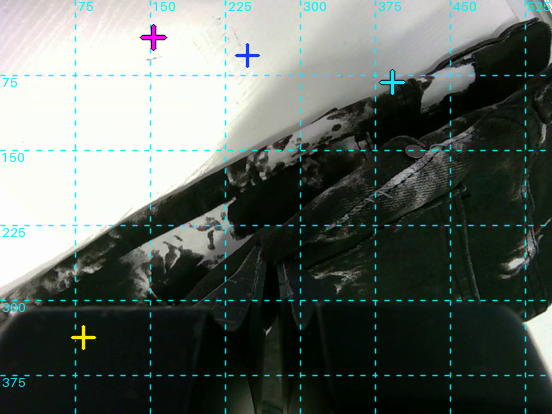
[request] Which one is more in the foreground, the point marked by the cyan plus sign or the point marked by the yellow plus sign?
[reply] the point marked by the yellow plus sign
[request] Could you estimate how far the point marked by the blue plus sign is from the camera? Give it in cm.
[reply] 20.6 cm
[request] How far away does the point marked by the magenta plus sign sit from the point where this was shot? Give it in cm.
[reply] 20.0 cm
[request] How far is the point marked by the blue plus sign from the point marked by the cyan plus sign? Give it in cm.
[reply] 9.3 cm
